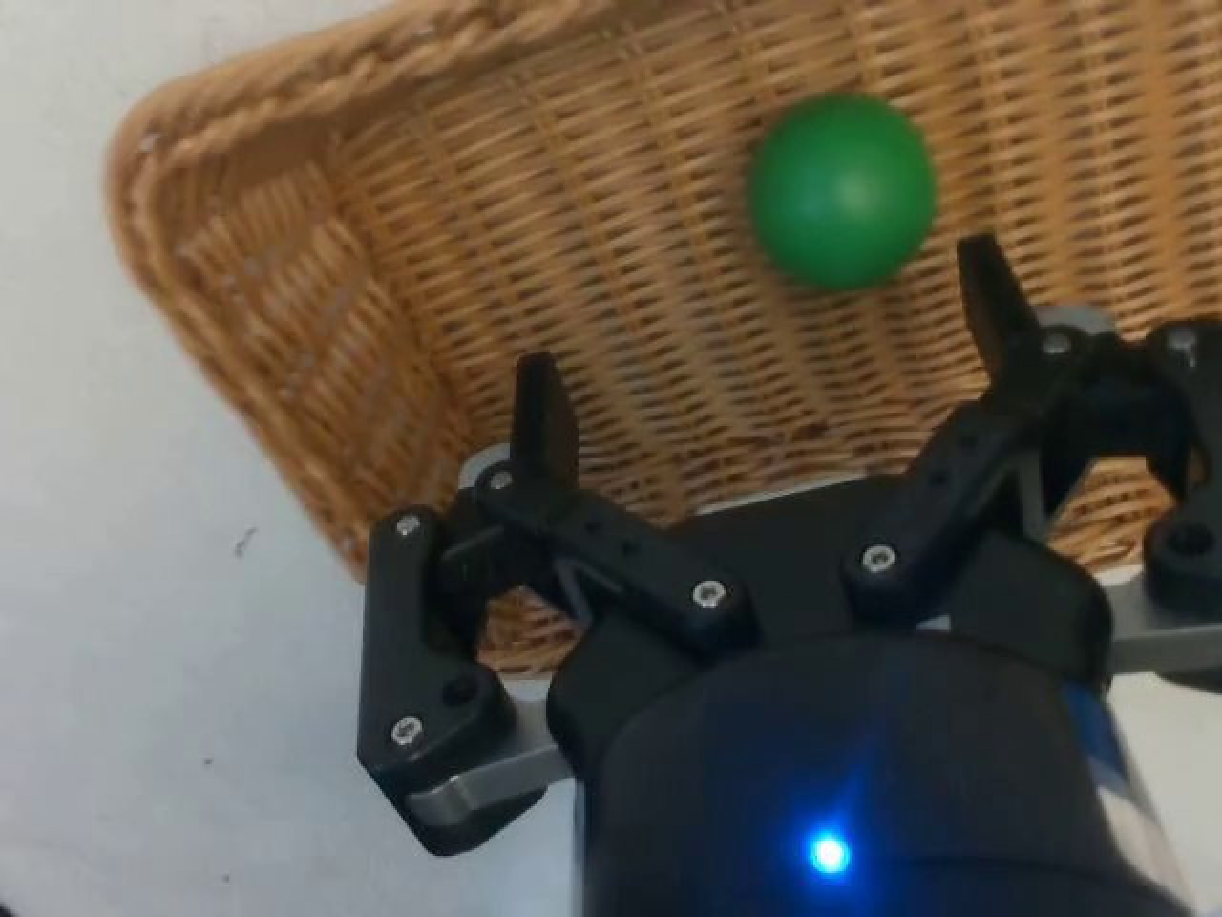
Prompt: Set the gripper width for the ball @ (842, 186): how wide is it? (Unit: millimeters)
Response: 42

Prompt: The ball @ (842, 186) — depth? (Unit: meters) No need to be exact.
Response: 0.26

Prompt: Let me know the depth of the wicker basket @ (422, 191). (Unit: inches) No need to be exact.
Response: 12

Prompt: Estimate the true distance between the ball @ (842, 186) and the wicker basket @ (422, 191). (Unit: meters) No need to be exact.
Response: 0.11

